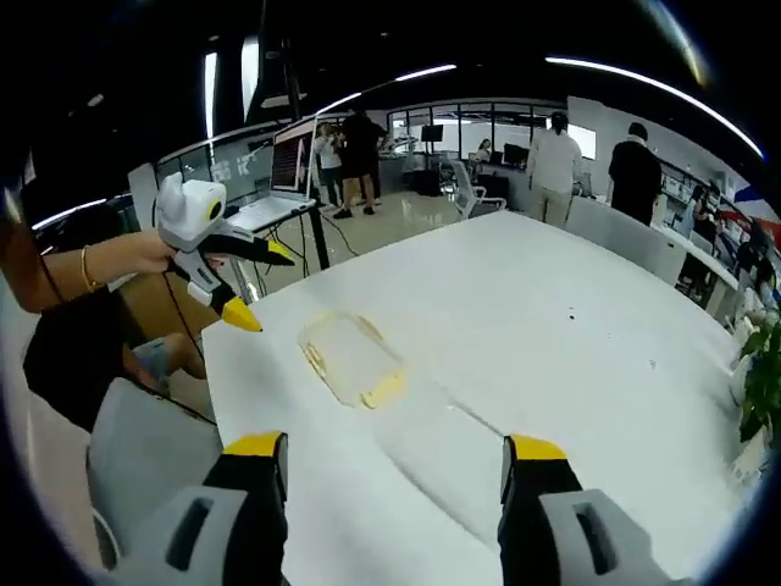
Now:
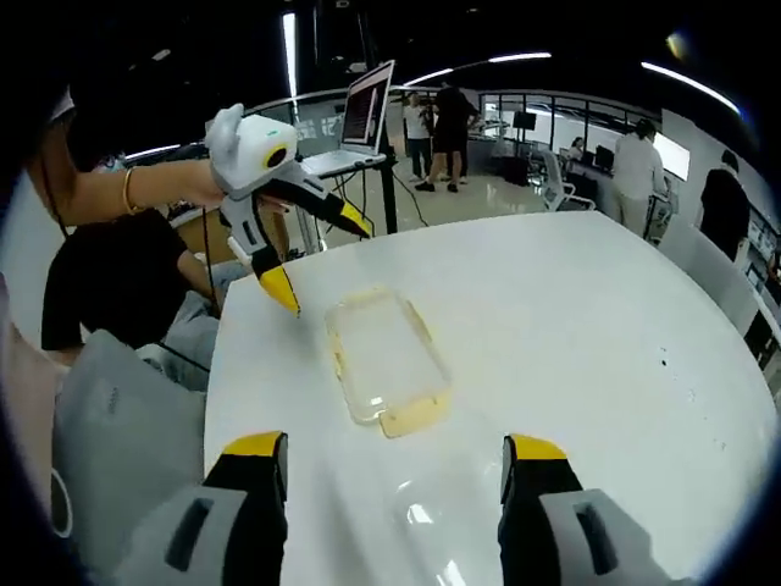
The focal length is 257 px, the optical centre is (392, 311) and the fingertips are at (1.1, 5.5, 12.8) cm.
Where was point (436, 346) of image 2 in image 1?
[391, 344]
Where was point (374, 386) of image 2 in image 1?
[350, 377]
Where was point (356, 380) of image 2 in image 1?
[336, 376]
